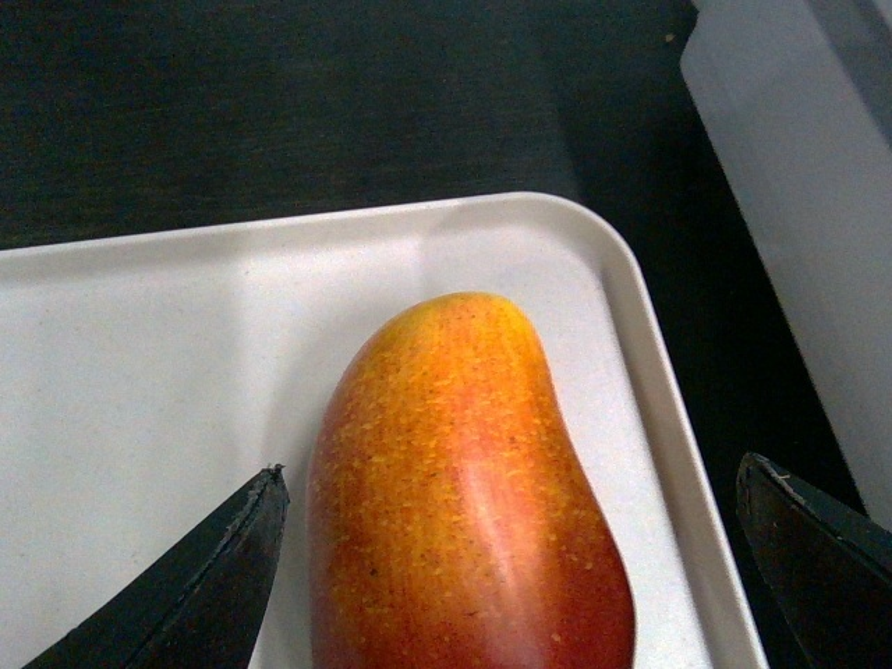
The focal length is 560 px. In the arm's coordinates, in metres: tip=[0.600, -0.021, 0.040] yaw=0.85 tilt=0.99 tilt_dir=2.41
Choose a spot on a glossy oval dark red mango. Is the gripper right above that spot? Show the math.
Glossy oval dark red mango: at (467, 516)
Spot straight below the gripper: (505, 476)
Error right in the picture ≈ -0.007 m
Error up in the picture ≈ -0.007 m
Picture right, in the arm's axes = (cos(yaw), sin(yaw)) = (cos(0.85), sin(0.85)) = (0.660, 0.751)
Picture up, in the arm's axes = (-sin(yaw), cos(yaw)) = (-0.751, 0.660)
Move = error right × picture right + error up × picture up = -0.007 × (0.660, 0.751) + (-0.007) × (-0.751, 0.660) = (0.001, -0.010) m
Goal = tip + move = (0.600, -0.021) + (0.001, -0.010) = (0.601, -0.031) m
Distance to move = √(0.001² + (-0.010)²) = 0.010 m
Lined up (within 0.02 m)? 0.010 < 0.02, so yes
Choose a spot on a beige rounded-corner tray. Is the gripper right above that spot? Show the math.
Beige rounded-corner tray: at (140, 403)
Spot straight below the gripper: (505, 476)
Error right in the picture ≈ -0.102 m
Error up in the picture ≈ 0.036 m
Picture right, in the arm's axes = (cos(yaw), sin(yaw)) = (cos(0.85), sin(0.85)) = (0.660, 0.751)
Picture up, in the arm's axes = (-sin(yaw), cos(yaw)) = (-0.751, 0.660)
Move = error right × picture right + error up × picture up = -0.102 × (0.660, 0.751) + 0.036 × (-0.751, 0.660) = (-0.094, -0.053) m
Goal = tip + move = (0.600, -0.021) + (-0.094, -0.053) = (0.506, -0.074) m
Distance to move = √((-0.094)² + (-0.053)²) = 0.108 m
Lined up (within 0.02 m)? 0.108 ≥ 0.02, so no
